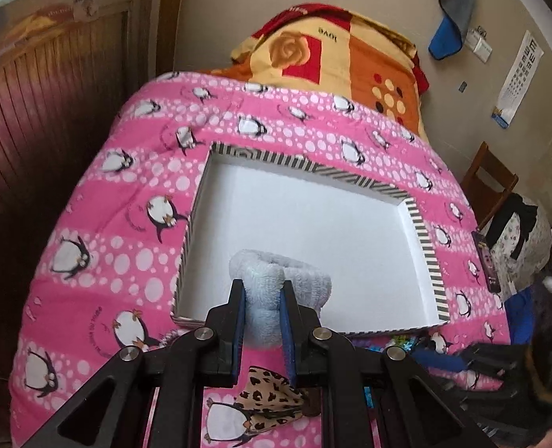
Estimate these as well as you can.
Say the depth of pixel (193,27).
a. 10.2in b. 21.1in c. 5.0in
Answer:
b.
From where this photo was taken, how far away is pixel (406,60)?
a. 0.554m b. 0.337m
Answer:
a.
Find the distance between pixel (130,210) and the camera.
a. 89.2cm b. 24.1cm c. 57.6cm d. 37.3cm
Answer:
b.
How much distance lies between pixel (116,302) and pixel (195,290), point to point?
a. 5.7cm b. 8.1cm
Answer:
b.
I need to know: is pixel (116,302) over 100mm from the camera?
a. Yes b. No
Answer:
a.
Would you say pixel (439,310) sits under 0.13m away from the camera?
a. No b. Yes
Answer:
a.
